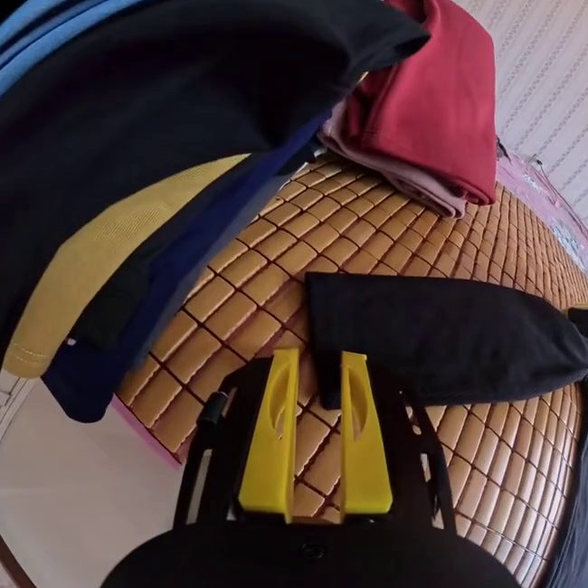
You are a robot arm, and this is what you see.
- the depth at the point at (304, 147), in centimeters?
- 30.7 cm
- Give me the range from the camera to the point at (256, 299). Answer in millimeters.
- 254 mm
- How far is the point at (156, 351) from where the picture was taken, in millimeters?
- 213 mm
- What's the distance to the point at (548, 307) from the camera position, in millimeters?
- 306 mm
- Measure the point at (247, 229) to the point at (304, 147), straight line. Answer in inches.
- 5.0 in
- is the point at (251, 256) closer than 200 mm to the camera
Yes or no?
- no
